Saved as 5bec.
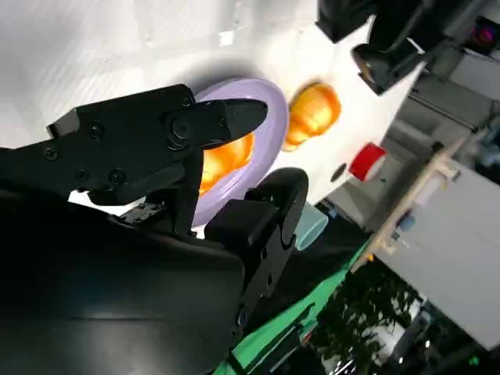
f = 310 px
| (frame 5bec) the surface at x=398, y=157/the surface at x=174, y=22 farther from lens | The surface at x=398, y=157 |
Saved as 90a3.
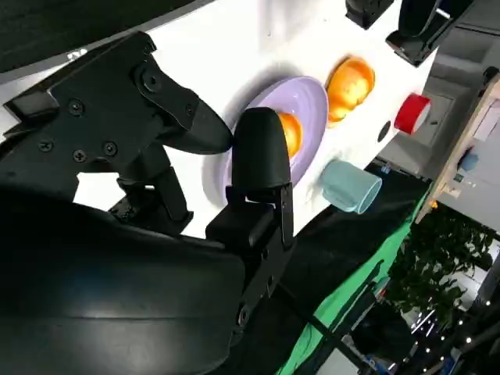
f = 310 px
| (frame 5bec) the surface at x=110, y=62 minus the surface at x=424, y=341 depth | -4.32 m |
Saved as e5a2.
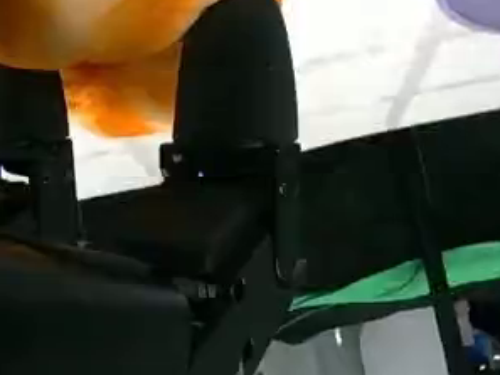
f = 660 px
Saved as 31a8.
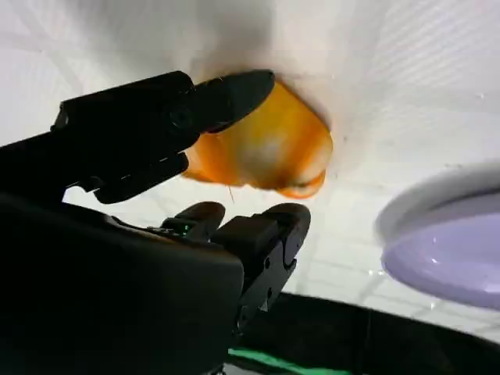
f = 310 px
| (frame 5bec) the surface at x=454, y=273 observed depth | 2.03 m |
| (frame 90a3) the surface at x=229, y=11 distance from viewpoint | 0.25 m |
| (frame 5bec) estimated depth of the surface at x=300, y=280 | 0.99 m |
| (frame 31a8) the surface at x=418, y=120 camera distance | 0.15 m |
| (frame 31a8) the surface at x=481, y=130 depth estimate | 0.15 m |
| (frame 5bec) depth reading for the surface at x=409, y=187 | 1.71 m |
